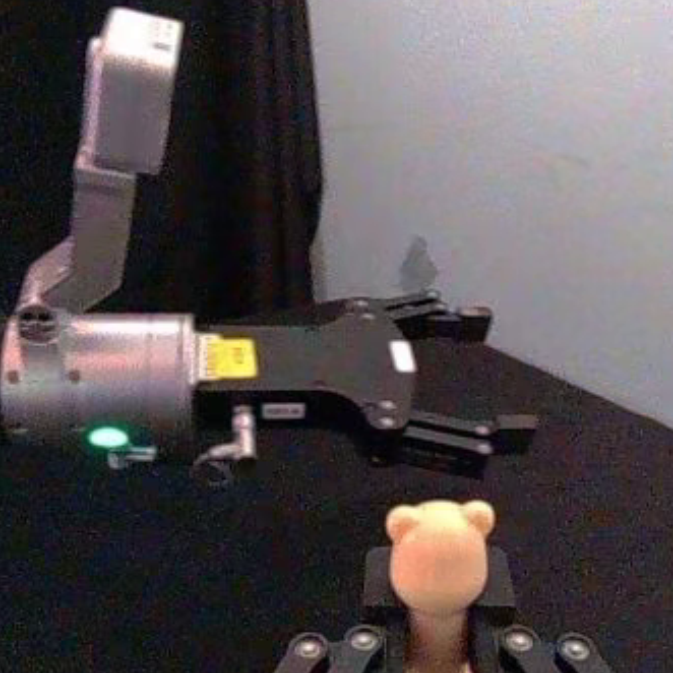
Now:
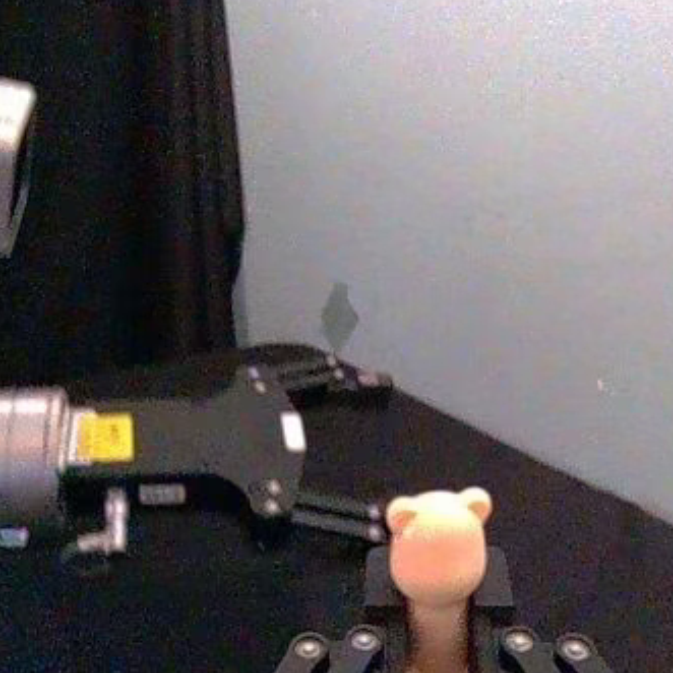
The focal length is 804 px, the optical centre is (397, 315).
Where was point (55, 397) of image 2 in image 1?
[185, 320]
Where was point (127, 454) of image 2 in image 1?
[251, 373]
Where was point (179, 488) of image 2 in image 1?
[299, 406]
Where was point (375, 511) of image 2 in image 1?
[481, 429]
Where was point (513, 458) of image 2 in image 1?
[593, 400]
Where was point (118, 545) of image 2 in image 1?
[248, 452]
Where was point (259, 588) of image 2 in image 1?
[356, 513]
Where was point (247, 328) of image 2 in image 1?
[325, 282]
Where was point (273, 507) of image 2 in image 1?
[388, 422]
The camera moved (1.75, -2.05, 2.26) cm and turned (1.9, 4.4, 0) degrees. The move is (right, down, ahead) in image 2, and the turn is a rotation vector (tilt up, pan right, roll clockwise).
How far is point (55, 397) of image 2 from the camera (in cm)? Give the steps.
In image 1: (185, 320)
Lens distortion: small
Without the rotation = (185, 320) rotated by (-1.9, -4.4, 0) degrees = (117, 347)
Disparity in x = 117 - 55 = 62 px
Pixels from centre = 117 - 397 = -280 px
Depth = (focal length · move right - pixels from centre · move ahead) / disparity = (804 · 1.75 - (-280) · 2.26) / 62 = (1407 - (-632.8)) / 62 = 2039.8 / 62 = 32.9 cm
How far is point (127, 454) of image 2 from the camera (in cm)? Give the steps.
In image 1: (251, 373)
Lens distortion: small
Without the rotation = (251, 373) rotated by (-1.9, -4.4, 0) degrees = (186, 401)
Disparity in x = 186 - 127 = 59 px
Pixels from centre = 186 - 397 = -211 px
Depth = (focal length · move right - pixels from centre · move ahead) / disparity = (804 · 1.75 - (-211) · 2.26) / 59 = (1407 - (-476.86)) / 59 = 1883.86 / 59 = 31.9 cm
